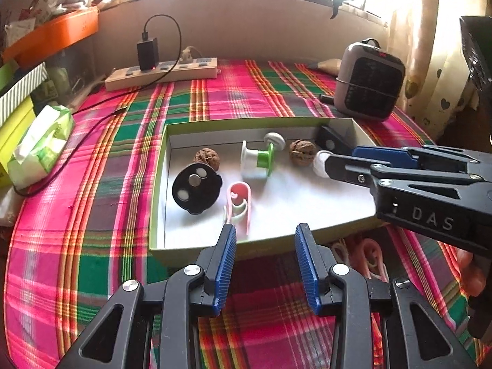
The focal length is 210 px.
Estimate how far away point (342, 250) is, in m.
0.162
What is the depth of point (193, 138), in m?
0.228
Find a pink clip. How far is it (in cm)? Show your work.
Position in the image: (239, 192)
Edges: (224, 207), (250, 208)
Apparent span = √((250 − 224)² + (208 − 207)²) = 26 px
Physical span ≈ 2.1 cm
Depth = focal length × physical span ÷ apparent span = 210 × 2.1 ÷ 26 = 17.0 cm
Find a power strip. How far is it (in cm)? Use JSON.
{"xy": [203, 67], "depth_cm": 36.6}
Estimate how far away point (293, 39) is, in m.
0.499
